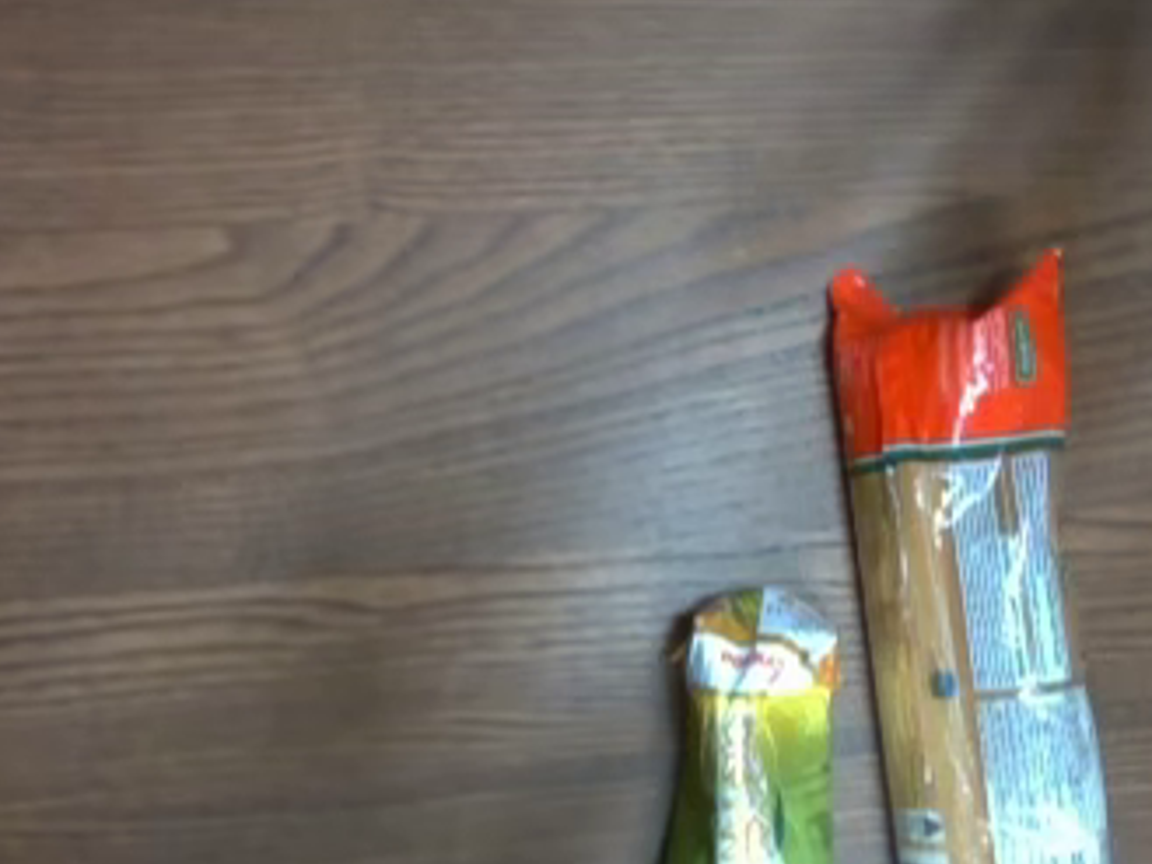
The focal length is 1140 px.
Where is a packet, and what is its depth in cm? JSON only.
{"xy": [947, 372], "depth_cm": 37.1}
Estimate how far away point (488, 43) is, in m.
0.401
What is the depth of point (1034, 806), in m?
0.368
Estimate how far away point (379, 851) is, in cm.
38.7
